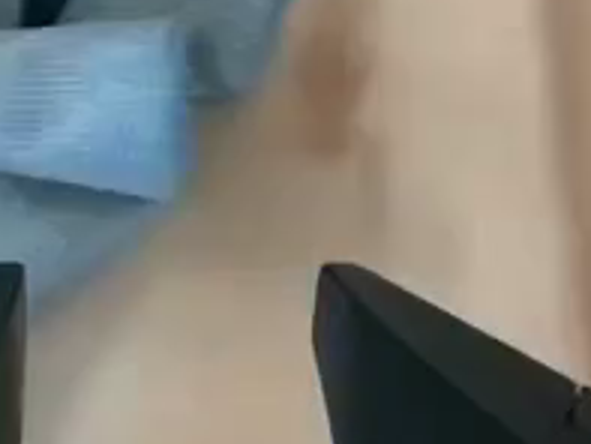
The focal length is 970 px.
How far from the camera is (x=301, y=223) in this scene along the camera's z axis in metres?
0.216

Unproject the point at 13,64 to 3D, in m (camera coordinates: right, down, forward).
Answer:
(-0.057, -0.032, 0.190)

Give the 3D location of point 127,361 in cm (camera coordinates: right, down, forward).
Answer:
(-3.5, 2.8, 19.8)

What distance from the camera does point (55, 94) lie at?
188 mm

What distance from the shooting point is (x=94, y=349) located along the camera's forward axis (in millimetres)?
198

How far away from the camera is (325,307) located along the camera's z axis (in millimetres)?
106

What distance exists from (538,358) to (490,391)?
14.0 cm

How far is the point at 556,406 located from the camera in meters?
0.078

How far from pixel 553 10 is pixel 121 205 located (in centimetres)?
11.8

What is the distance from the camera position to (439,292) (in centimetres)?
21.6

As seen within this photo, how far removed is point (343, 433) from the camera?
0.101m

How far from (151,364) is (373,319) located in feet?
0.372

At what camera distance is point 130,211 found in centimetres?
20.9

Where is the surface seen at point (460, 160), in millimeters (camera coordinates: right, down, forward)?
(35, -14, 229)

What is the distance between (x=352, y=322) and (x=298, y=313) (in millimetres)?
112

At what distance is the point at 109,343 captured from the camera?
0.198 meters
